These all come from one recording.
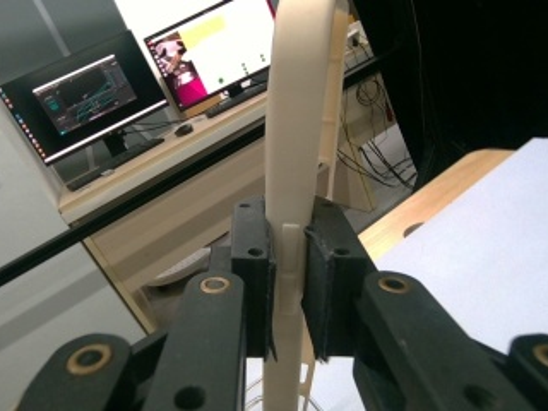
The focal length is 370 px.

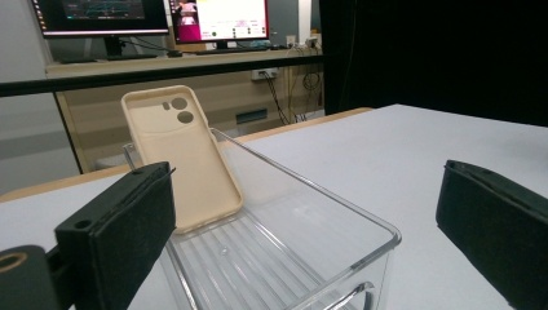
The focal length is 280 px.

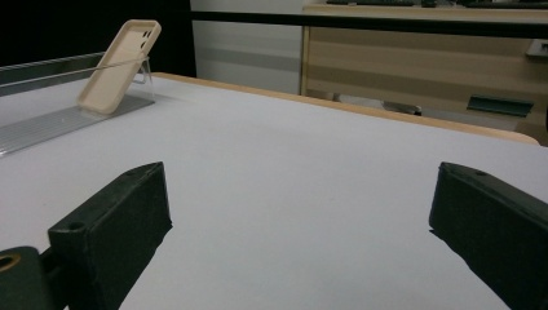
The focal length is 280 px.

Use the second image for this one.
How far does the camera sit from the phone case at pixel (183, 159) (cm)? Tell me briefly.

I'd estimate 30 cm.

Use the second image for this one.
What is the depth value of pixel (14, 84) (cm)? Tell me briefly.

Approximately 84 cm.

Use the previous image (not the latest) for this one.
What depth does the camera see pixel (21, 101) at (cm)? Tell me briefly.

107 cm or so.

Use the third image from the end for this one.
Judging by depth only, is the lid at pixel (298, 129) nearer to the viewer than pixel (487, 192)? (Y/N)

Y

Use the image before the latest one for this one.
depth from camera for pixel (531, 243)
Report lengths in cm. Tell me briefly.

The camera is 6 cm from pixel (531, 243).

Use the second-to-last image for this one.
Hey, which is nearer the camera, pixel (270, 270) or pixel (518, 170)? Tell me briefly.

Looks like pixel (270, 270).

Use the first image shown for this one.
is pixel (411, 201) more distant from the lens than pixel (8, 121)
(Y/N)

N

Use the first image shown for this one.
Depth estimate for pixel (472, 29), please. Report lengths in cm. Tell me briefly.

I'd say 136 cm.

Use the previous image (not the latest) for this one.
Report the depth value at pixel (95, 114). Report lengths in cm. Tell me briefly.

Roughly 124 cm.

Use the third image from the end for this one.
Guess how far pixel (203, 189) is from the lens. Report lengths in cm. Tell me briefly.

145 cm or so.

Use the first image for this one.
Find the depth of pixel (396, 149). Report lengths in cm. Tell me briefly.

It's about 189 cm away.

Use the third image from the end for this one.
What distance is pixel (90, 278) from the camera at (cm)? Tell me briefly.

Estimated at 127 cm.

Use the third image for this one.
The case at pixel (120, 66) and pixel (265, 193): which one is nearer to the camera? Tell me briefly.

It looks like pixel (265, 193) is nearer.

